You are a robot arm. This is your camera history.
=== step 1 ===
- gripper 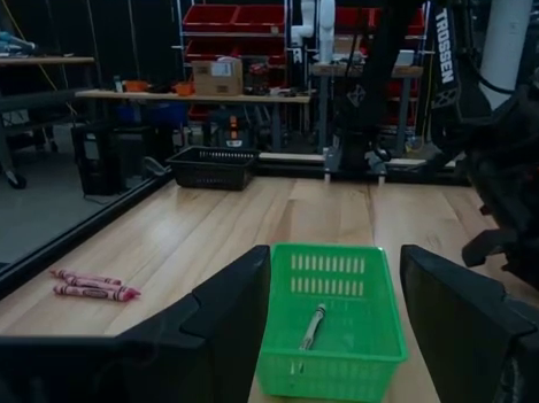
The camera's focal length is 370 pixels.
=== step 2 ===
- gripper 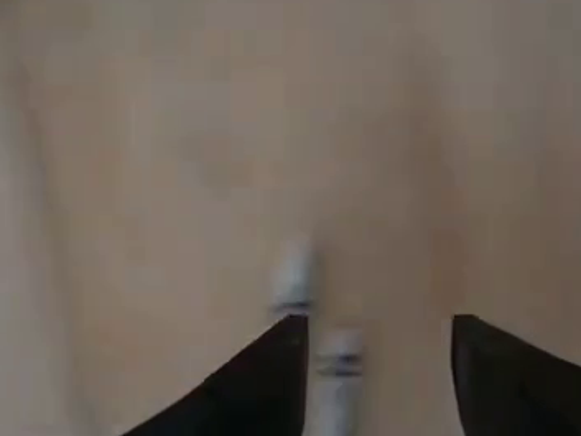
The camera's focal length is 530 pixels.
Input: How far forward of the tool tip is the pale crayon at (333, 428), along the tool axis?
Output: 0.035 meters.
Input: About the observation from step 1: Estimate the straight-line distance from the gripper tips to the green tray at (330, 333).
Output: 0.256 meters.
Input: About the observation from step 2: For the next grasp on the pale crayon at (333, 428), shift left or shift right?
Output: Left.
